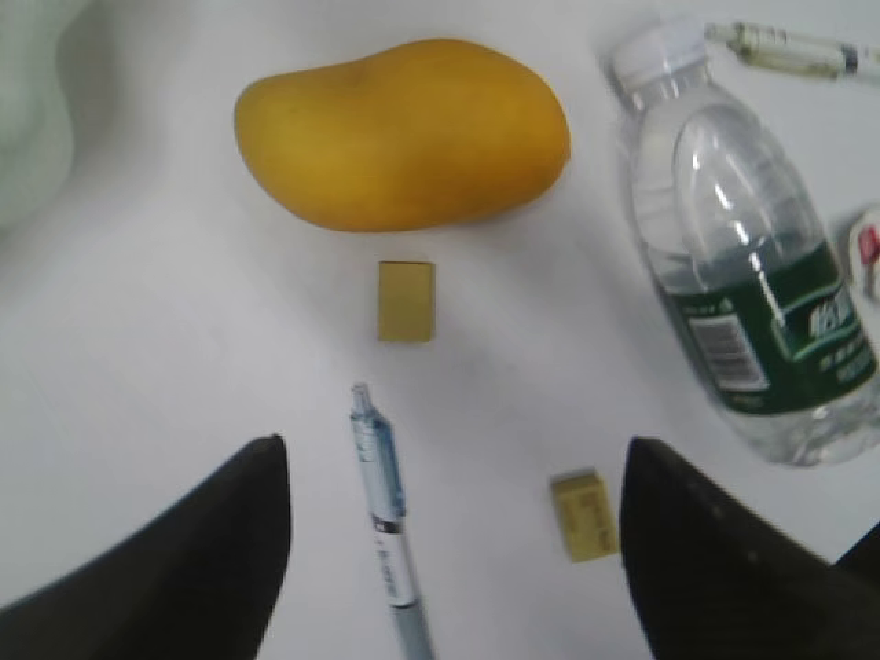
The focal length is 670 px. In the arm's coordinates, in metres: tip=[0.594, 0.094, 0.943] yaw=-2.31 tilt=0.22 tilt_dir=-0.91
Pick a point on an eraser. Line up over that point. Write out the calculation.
Eraser: pixel (404, 281)
Where the gripper would land: (433, 327)
Offset right in the picture ≈ -0.011 m
Offset up in the picture ≈ 0.020 m
Picture right, in the arm's axes = (cos(yaw), sin(yaw)) = (cos(-2.31), sin(-2.31)) = (-0.674, -0.739)
Picture up, in the arm's axes = (-sin(yaw), cos(yaw)) = (0.739, -0.674)
Move = offset right × picture right + offset up × picture up = -0.011 × (-0.674, -0.739) + 0.020 × (0.739, -0.674) = (0.022, -0.005) m
Target = tip + move = (0.594, 0.094) + (0.022, -0.005) = (0.616, 0.089) m
Length of the move = √(0.022² + (-0.005)²) = 0.023 m
Lined up to begin with (within 0.02 m)? 0.023 ≥ 0.02, so no
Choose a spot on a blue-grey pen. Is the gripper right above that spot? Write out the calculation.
Blue-grey pen: pixel (374, 436)
Where the gripper would land: (433, 327)
Offset right in the picture ≈ -0.024 m
Offset up in the picture ≈ -0.046 m
Picture right, in the arm's axes = (cos(yaw), sin(yaw)) = (cos(-2.31), sin(-2.31)) = (-0.674, -0.739)
Picture up, in the arm's axes = (-sin(yaw), cos(yaw)) = (0.739, -0.674)
Move = offset right × picture right + offset up × picture up = -0.024 × (-0.674, -0.739) + (-0.046) × (0.739, -0.674) = (-0.018, 0.049) m
Target = tip + move = (0.594, 0.094) + (-0.018, 0.049) = (0.576, 0.143) m
Length of the move = √((-0.018)² + 0.049²) = 0.052 m
Lined up (within 0.02 m)? 0.052 ≥ 0.02, so no
